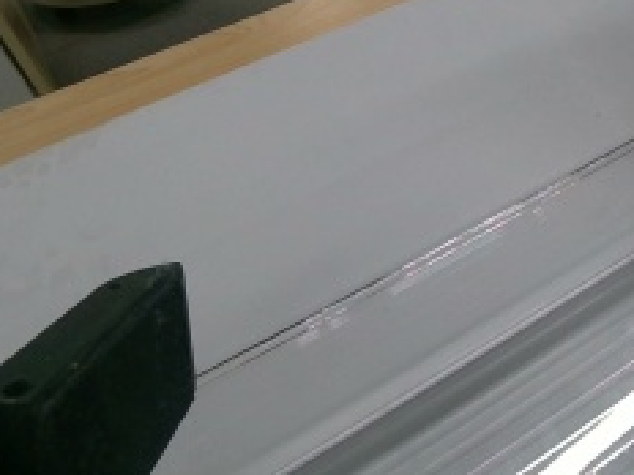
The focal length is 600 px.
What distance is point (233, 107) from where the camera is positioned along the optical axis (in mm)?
376

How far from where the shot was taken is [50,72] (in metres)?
1.642

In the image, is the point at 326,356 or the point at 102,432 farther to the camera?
the point at 326,356

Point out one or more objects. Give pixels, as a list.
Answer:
- clear tray [572, 419]

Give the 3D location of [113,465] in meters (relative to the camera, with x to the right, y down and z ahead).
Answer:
(-0.025, 0.028, 0.075)

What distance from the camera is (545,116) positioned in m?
0.320

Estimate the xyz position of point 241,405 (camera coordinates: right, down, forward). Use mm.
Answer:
(-29, 67, 240)

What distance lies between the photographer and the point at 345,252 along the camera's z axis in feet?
0.927

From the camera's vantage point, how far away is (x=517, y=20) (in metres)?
0.386

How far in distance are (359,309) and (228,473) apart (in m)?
0.085

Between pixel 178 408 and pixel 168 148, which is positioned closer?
pixel 178 408

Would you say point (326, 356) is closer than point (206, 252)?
Yes

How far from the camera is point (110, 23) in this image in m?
1.780

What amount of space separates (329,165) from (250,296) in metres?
0.090

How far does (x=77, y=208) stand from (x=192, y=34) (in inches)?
56.94

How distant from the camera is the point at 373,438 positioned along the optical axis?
0.722 feet

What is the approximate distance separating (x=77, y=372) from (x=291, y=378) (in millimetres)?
181

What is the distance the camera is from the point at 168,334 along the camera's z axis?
90 millimetres
